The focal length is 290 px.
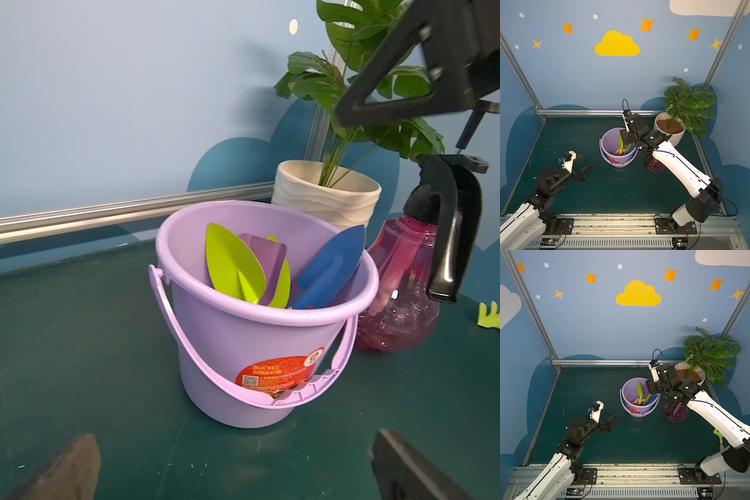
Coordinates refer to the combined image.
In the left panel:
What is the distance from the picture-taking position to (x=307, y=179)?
2.068ft

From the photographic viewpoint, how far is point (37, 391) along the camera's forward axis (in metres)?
0.28

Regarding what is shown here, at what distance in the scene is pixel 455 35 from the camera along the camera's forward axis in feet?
0.52

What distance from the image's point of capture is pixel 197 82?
1.786 feet

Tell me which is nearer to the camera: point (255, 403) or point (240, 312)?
point (240, 312)

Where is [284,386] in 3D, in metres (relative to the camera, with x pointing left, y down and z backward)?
(-0.030, 0.113, -0.247)

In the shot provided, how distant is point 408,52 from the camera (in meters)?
0.18

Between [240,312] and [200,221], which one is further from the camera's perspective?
[200,221]

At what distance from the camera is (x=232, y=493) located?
0.24 m

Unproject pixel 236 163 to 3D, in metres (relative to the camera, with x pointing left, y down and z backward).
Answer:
(0.033, -0.183, -0.685)

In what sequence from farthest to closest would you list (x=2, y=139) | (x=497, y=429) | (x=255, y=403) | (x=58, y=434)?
(x=2, y=139)
(x=497, y=429)
(x=58, y=434)
(x=255, y=403)

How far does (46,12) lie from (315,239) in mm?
434

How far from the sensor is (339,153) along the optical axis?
54.5 cm

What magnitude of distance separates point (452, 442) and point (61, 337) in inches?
18.92

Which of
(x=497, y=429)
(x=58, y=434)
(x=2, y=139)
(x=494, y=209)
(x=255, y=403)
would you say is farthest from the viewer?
(x=494, y=209)

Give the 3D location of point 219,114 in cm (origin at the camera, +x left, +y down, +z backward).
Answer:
(6.4, -25.3, -60.0)

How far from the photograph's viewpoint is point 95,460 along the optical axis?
0.08 metres

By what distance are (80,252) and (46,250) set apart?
5.2cm

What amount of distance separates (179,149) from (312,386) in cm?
48.1

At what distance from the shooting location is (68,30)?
398mm

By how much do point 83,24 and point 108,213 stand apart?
245 millimetres

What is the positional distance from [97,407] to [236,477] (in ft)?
0.51

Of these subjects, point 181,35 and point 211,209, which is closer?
point 211,209
